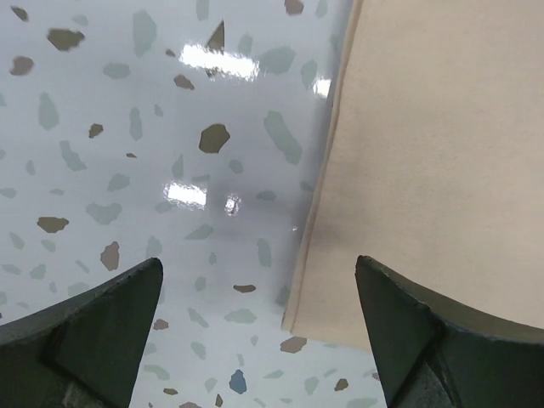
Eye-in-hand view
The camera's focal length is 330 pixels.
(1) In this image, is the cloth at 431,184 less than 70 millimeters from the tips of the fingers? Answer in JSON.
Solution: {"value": false}
